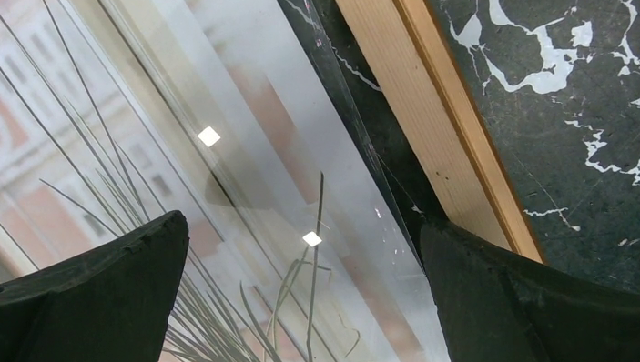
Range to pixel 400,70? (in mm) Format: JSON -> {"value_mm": 129}
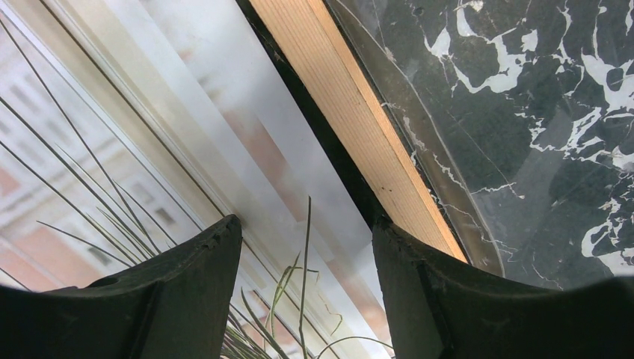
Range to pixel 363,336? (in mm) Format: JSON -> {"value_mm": 187}
